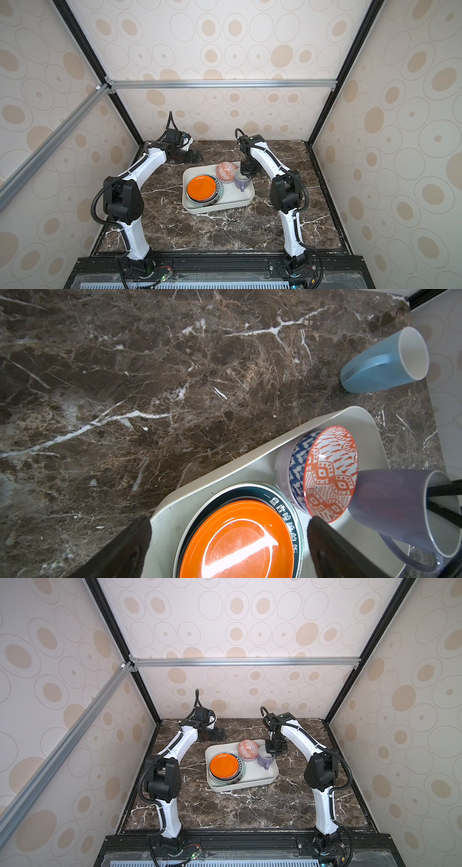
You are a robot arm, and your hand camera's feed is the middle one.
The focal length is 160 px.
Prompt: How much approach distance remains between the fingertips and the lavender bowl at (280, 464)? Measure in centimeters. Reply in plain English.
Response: The lavender bowl at (280, 464): 11.7 centimetres.

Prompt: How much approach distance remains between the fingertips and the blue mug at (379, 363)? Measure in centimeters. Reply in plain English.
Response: The blue mug at (379, 363): 20.8 centimetres.

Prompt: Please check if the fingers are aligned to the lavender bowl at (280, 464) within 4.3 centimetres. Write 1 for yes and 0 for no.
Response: 0

